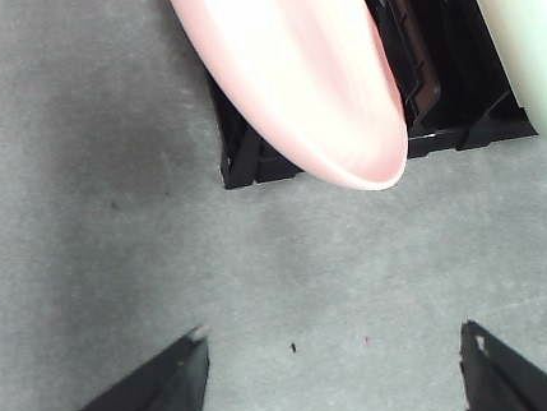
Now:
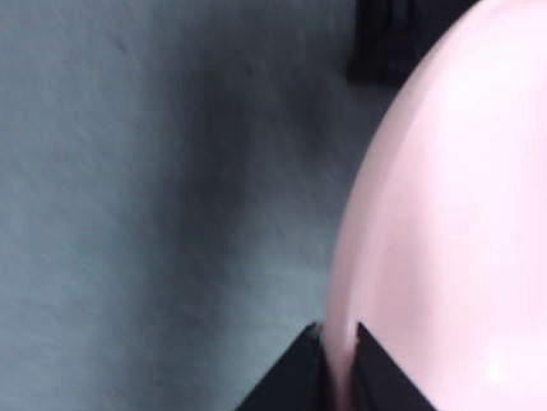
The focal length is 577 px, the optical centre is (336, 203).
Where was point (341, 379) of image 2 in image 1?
moved
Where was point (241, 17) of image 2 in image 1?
[96, 155]
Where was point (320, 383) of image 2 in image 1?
on the gripper
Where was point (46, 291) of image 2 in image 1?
out of view
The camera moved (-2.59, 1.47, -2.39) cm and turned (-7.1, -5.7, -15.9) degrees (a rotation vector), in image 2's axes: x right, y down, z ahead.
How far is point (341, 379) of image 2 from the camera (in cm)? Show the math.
Same point in image 1: it moved, so can't triangulate
Depth by eye ≈ 10.4 cm
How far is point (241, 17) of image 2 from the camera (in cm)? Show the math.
Same point in image 1: (96, 155)
Lens distortion: small
Without the rotation = (96, 155) rotated by (7.1, 5.7, 15.9) degrees = (187, 30)
Shift in x = 187 - 241 = -54 px
Pixels from centre = 187 - 336 = -149 px
Depth = (focal length · move right - pixels from centre · move ahead) / shift = (577 · (-2.59) - (-149) · (-2.39)) / (-54) = (-1494.43 - 356.11) / (-54) = -1850.54 / (-54) = 34.3 cm
